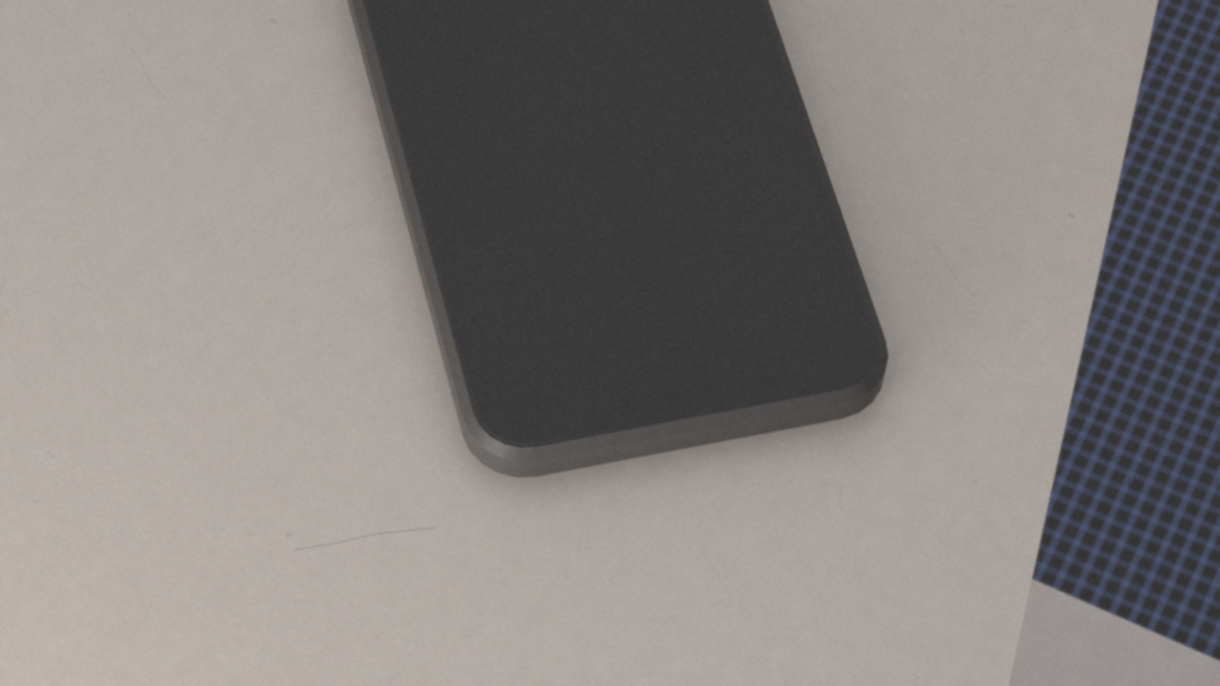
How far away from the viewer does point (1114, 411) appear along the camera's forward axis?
7.304ft

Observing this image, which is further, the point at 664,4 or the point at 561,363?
the point at 664,4

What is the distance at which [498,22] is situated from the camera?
1.879 ft

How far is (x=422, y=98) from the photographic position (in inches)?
22.19

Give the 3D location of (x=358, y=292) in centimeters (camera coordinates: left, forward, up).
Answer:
(4.0, 55.3, 0.8)

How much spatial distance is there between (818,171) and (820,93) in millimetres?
23

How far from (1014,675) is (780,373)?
60.8 cm

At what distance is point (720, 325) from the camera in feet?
1.78

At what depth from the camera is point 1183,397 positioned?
2235mm

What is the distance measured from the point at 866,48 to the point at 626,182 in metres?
0.06

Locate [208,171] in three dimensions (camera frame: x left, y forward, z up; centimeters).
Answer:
(6.5, 56.3, 2.8)

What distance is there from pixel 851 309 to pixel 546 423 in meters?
0.05

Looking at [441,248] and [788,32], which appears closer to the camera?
[441,248]

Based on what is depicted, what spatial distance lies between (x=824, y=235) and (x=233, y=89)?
0.333 ft

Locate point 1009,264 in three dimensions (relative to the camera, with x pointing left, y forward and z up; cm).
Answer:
(-6.5, 56.3, 1.3)

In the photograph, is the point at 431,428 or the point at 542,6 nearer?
the point at 431,428

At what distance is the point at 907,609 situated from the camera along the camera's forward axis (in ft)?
1.73

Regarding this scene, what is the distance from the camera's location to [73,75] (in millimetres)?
572

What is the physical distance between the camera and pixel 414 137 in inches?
22.02

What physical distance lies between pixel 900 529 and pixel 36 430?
134mm

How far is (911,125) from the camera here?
57.7 cm
